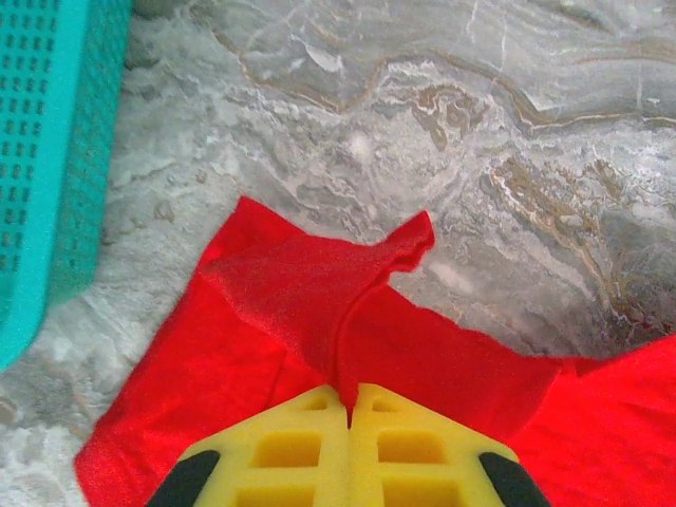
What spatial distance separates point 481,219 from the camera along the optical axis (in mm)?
287

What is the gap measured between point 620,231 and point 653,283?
4.2cm

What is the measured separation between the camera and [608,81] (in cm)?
30.4

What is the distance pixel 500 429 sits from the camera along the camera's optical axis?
0.249 meters

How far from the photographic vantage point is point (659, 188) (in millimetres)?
296

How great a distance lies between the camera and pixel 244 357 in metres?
0.265

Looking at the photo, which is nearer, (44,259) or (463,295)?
(44,259)

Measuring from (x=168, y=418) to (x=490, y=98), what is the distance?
1.005 feet

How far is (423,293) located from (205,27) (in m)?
0.242

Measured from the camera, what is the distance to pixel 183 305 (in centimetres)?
26.6

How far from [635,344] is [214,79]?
0.345 metres

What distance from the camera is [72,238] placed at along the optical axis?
0.723 feet

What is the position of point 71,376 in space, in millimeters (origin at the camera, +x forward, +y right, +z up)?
(262, -174, -78)

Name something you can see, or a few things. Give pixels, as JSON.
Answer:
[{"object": "red t-shirt", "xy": [264, 338]}]

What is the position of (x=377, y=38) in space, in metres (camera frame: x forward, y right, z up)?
(0.299, 0.025, 0.156)

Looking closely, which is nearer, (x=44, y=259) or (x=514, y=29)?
(x=44, y=259)

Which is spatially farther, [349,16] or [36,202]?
[349,16]

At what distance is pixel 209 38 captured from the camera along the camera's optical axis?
29.3cm
